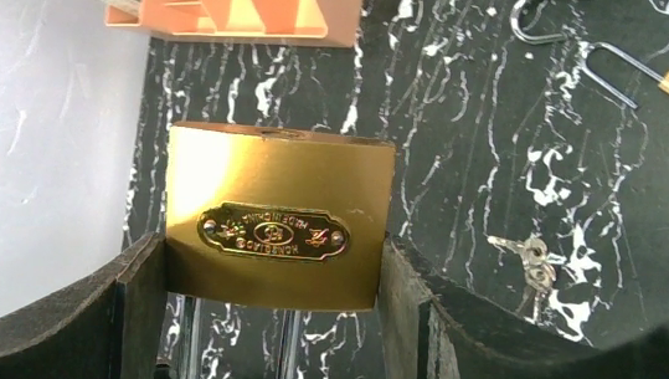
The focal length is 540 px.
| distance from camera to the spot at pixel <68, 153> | 74 centimetres. |
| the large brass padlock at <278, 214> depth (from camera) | 13 centimetres. |
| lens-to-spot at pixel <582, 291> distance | 38 centimetres. |
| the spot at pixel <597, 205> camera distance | 37 centimetres. |
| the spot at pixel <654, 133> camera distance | 35 centimetres. |
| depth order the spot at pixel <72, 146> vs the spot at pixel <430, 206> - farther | The spot at pixel <72, 146>. |
